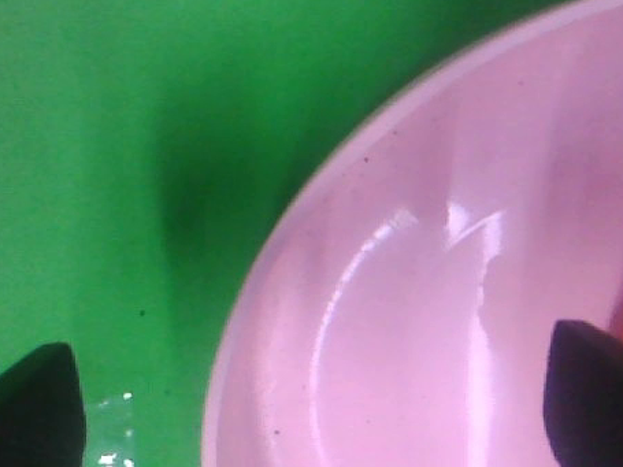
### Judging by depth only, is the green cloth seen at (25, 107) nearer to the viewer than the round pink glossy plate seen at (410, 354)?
yes

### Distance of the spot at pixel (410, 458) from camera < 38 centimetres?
yes

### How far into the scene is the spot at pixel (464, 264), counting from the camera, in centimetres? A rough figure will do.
15

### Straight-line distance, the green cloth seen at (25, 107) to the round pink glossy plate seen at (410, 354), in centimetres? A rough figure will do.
10

